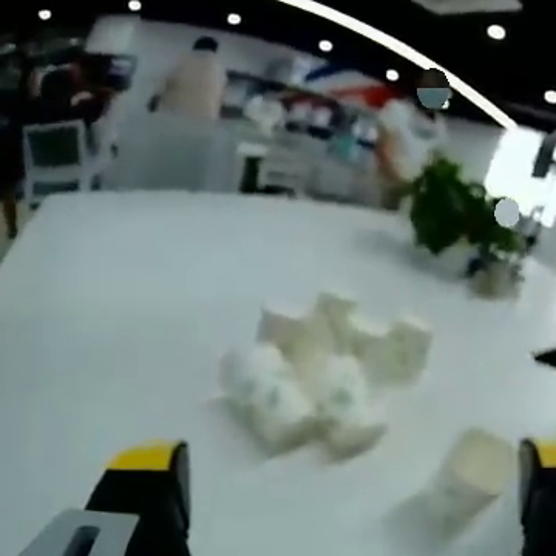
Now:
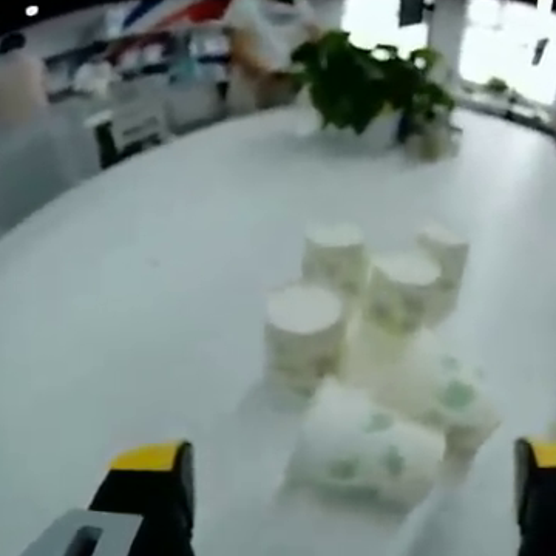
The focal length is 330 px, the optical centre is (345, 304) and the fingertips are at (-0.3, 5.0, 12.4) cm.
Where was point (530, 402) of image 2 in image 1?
[415, 467]
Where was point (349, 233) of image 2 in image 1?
[355, 298]
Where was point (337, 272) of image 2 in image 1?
[328, 313]
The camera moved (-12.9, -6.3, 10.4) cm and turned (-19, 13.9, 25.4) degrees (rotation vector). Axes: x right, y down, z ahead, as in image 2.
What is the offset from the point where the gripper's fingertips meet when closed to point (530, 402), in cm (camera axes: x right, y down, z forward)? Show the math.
In image 1: (415, 467)
Lens distortion: too large to triangulate
Estimated depth ≈ 25.7 cm
Right of the camera ≈ 16.8 cm
Down from the camera ≈ 8.9 cm
From the fingertips = (right, down, depth) - fingertips = (16.8, 8.9, 25.7) - (-0.3, 5.0, 12.4) = (17.1, 3.9, 13.3) cm
Is that point where the fingertips would close? no
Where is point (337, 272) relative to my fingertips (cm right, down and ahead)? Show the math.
In image 1: (328, 313)
Lens distortion: small
With the camera's turn undone = (328, 313) rotated by (19, -13.9, -25.4) degrees = (225, 228)
Parallax in x = 225 - 337 = -112 px
Pixels from centre = 225 - 345 = -120 px
Depth = (focal length · move right - pixels from centre · move ahead) / parallax = (330 · (-12.9) - (-120) · 10.4) / (-112) = (-4257 - (-1248)) / (-112) = -3009 / (-112) = 26.9 cm
Right of the camera = (x - centre x) · depth / focal length = (337 - 345) · 26.9 / 330 = -0.7 cm
Down from the camera = (y - centre y) · depth / focal length = (272 - 304) · 26.9 / 330 = -2.6 cm
From the fingertips = (right, down, depth) - fingertips = (-0.7, -2.6, 26.9) - (-0.3, 5.0, 12.4) = (-0.4, -7.6, 14.5) cm
Is that point where the fingertips would close? no
